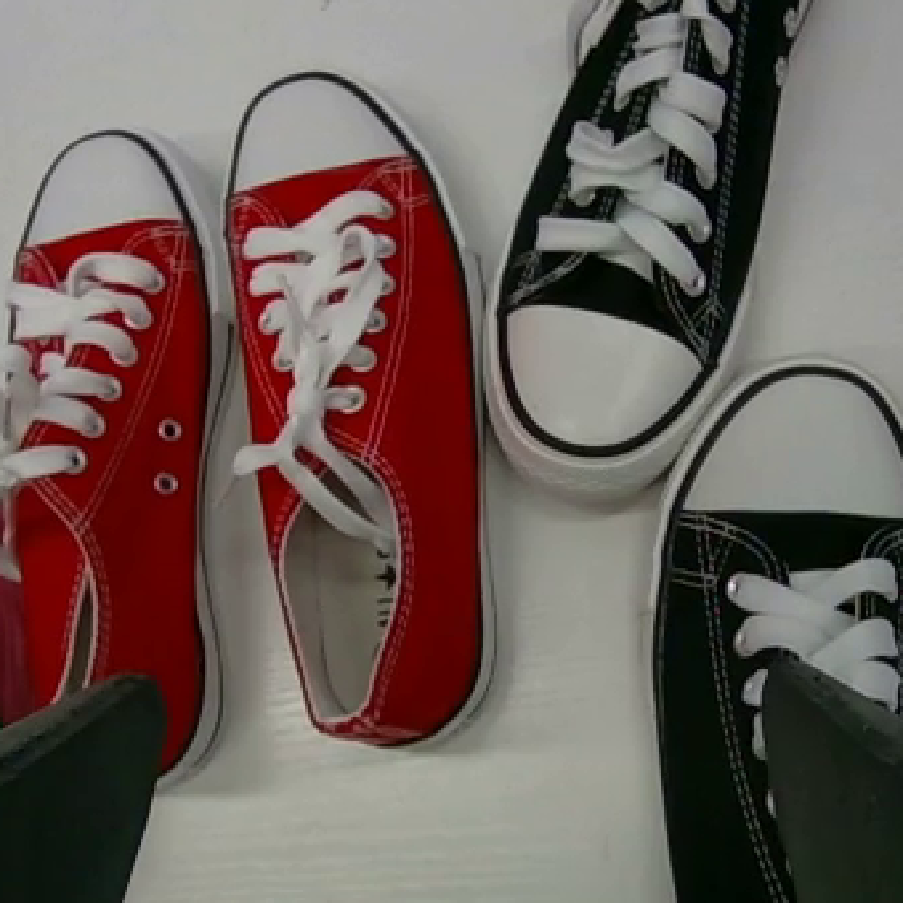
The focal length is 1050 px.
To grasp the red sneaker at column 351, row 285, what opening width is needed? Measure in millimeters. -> 76 mm
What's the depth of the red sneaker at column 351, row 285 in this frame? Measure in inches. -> 13.5 in
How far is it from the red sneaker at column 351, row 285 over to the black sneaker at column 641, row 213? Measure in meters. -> 0.096 m
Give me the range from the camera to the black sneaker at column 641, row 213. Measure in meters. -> 0.336 m
